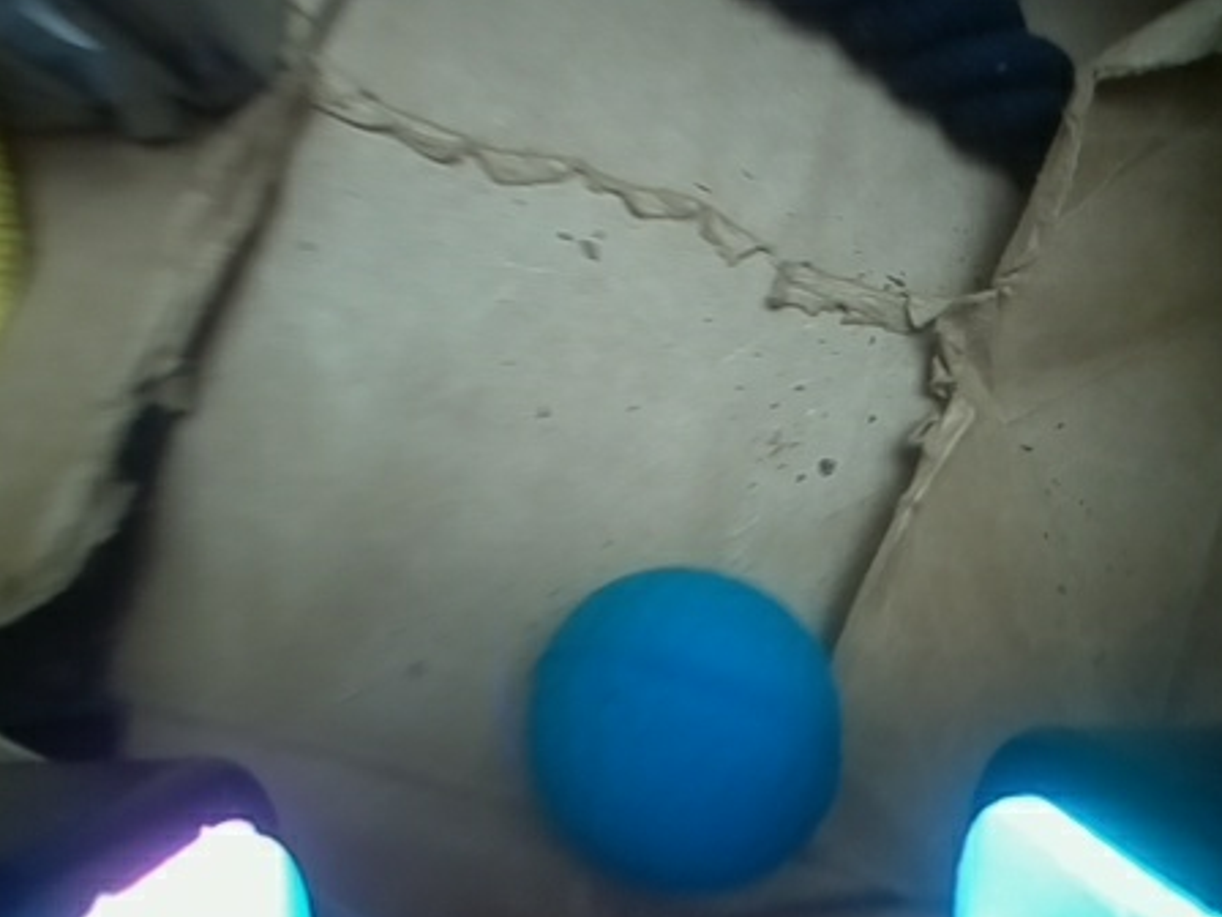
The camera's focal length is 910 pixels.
<question>Does the width of the blue ball at pixel [686, 702] exceed 0.02 meters?</question>
<answer>Yep</answer>
